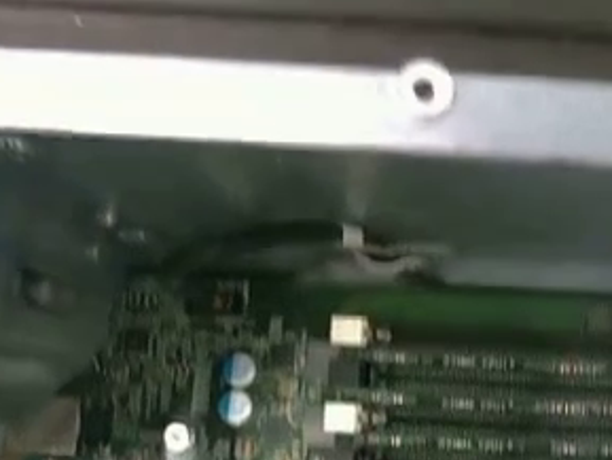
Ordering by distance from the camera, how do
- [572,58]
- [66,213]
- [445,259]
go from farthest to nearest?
1. [445,259]
2. [66,213]
3. [572,58]

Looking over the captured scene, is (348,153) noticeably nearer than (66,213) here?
Yes

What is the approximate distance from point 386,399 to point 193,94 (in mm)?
152

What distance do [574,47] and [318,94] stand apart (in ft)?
0.071

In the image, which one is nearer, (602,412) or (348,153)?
(348,153)

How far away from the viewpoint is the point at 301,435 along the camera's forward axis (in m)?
0.212

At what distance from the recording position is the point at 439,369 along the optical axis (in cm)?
21.0

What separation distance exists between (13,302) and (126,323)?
9.2 centimetres

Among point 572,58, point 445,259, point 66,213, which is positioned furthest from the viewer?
point 445,259

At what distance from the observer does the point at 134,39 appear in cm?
7.0

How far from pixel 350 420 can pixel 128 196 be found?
7.9 centimetres

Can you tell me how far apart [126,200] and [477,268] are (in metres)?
0.095

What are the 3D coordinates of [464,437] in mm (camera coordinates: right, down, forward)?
(40, 52, 208)

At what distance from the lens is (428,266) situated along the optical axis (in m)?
0.205

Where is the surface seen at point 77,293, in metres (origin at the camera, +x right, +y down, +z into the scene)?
(-0.041, 0.011, 0.153)

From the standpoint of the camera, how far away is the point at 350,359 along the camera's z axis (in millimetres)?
198

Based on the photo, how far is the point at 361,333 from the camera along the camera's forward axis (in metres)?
0.197

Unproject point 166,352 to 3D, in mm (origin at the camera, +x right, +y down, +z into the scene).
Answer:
(-36, 32, 219)

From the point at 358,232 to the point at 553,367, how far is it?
0.071 meters

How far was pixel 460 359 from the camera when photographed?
0.211 meters

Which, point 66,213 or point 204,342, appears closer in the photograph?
point 66,213

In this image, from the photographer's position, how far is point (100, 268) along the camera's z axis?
0.164 meters

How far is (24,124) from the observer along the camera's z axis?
0.231 feet
